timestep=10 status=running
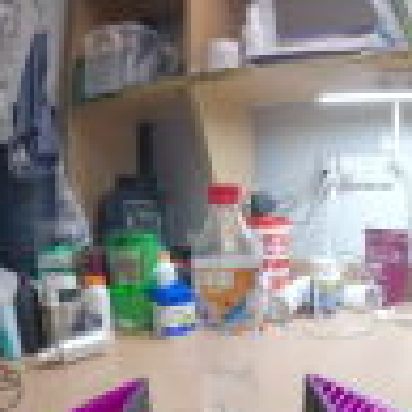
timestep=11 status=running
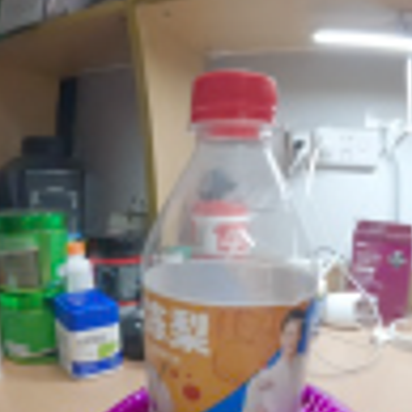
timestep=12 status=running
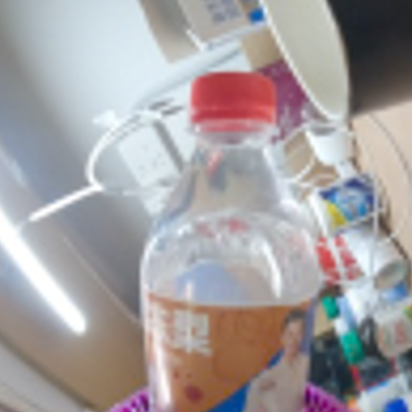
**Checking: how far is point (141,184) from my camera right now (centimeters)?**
about 68.8 centimetres

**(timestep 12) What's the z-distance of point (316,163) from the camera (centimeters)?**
about 52.4 centimetres

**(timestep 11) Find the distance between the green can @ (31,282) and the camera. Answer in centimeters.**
about 38.3 centimetres

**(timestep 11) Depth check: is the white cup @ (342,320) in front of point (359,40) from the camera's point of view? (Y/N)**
N

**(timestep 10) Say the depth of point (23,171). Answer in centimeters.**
about 68.3 centimetres

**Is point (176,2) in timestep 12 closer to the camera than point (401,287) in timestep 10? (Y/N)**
Y

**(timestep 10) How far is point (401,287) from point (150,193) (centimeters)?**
about 61.0 centimetres

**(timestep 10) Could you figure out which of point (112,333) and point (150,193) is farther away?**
point (150,193)

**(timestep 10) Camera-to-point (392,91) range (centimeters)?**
about 57.1 centimetres

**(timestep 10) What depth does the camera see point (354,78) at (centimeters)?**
about 62.6 centimetres

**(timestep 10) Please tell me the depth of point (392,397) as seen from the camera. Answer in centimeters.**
about 36.1 centimetres

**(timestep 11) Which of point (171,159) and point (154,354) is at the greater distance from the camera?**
point (171,159)

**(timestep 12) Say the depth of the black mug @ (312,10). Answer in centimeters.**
about 13.7 centimetres

